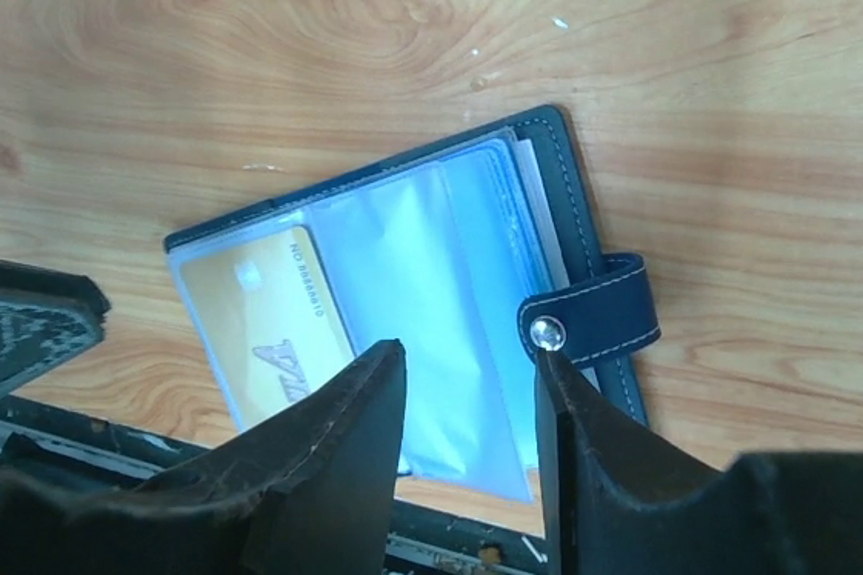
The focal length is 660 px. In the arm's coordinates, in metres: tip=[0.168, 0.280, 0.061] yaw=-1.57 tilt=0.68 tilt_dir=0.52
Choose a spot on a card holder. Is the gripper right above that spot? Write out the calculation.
Card holder: pixel (453, 235)
Going straight down, the gripper lands at: (523, 308)
Error right in the picture ≈ -0.022 m
Error up in the picture ≈ 0.018 m
Picture right, in the arm's axes = (cos(yaw), sin(yaw)) = (cos(-1.57), sin(-1.57)) = (0.001, -1.000)
Picture up, in the arm's axes = (-sin(yaw), cos(yaw)) = (1.000, 0.001)
Move = error right × picture right + error up × picture up = -0.022 × (0.001, -1.000) + 0.018 × (1.000, 0.001) = (0.018, 0.022) m
Target = tip + move = (0.168, 0.280) + (0.018, 0.022) = (0.186, 0.302) m
Length of the move = √(0.018² + 0.022²) = 0.028 m
Lined up (within 0.02 m)? 0.028 ≥ 0.02, so no
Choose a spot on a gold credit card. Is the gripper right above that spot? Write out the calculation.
Gold credit card: pixel (257, 289)
Going straight down, the gripper lands at: (523, 308)
Error right in the picture ≈ -0.093 m
Error up in the picture ≈ -0.006 m (measured in the arm's xy plane; from this camera angle, the point appears above the landing spot)
Picture right, in the arm's axes = (cos(yaw), sin(yaw)) = (cos(-1.57), sin(-1.57)) = (0.001, -1.000)
Picture up, in the arm's axes = (-sin(yaw), cos(yaw)) = (1.000, 0.001)
Move = error right × picture right + error up × picture up = -0.093 × (0.001, -1.000) + (-0.006) × (1.000, 0.001) = (-0.006, 0.093) m
Target = tip + move = (0.168, 0.280) + (-0.006, 0.093) = (0.162, 0.373) m
Length of the move = √((-0.006)² + 0.093²) = 0.093 m
Lined up (within 0.02 m)? 0.093 ≥ 0.02, so no
